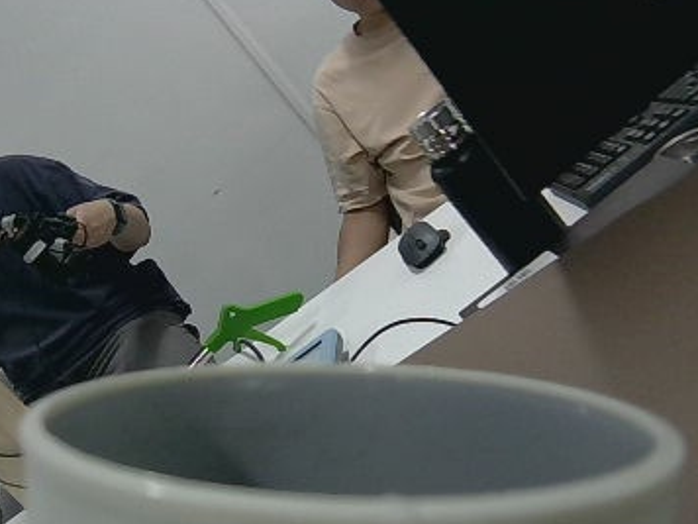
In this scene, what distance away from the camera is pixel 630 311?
23.57 inches

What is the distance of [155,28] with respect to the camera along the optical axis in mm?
2560

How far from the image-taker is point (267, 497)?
8.4 centimetres

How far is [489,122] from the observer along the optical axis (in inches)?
30.37

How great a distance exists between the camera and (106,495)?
0.289 feet

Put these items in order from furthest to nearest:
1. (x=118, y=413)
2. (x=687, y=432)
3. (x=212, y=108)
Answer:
(x=212, y=108)
(x=687, y=432)
(x=118, y=413)

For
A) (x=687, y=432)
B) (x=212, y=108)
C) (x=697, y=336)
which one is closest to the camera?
(x=687, y=432)

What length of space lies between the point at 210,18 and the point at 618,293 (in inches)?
83.71

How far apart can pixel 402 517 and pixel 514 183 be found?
72.7cm

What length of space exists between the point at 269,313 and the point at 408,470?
1.209 metres

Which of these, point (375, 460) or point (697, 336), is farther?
point (697, 336)

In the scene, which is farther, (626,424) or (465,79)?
(465,79)

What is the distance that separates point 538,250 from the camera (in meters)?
0.882

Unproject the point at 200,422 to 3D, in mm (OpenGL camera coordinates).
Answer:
(-25, -27, -151)

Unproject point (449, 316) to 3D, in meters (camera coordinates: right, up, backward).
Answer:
(0.116, -0.064, -1.068)

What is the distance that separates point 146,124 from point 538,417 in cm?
262.8

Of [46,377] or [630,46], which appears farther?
[46,377]

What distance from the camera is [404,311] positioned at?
3.870ft

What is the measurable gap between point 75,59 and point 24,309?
3.361ft

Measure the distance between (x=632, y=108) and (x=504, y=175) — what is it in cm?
12.3

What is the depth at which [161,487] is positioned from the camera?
0.085m

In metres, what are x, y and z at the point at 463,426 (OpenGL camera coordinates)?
(0.019, -0.027, -0.150)

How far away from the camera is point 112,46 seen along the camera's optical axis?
101.59 inches
